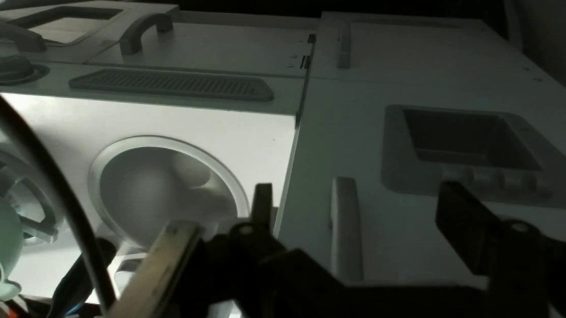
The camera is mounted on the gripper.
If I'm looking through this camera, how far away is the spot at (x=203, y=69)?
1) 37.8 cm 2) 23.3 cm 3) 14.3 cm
1
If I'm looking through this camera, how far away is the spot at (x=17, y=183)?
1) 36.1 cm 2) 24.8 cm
1
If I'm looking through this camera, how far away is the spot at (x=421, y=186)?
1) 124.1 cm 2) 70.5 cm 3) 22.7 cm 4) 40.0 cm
3
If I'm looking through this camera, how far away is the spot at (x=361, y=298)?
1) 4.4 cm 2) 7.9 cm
2
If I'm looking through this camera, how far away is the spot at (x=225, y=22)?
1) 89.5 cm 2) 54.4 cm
2
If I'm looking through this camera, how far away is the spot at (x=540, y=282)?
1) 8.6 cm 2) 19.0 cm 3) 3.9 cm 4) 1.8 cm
1
